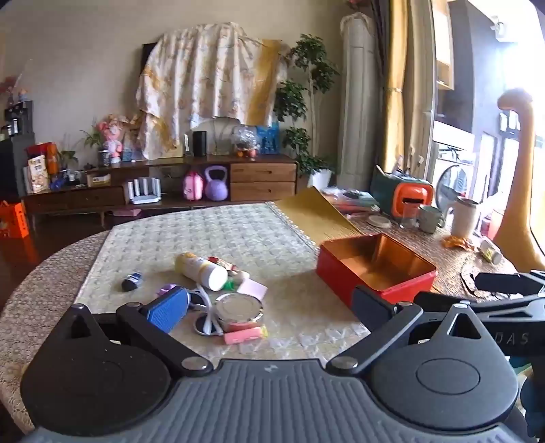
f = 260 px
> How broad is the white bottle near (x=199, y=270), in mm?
45 mm
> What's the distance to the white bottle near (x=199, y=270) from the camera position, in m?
0.434 m
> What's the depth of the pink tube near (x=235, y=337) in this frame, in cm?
32.8 cm
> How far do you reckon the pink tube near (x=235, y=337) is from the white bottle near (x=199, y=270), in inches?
5.9 in
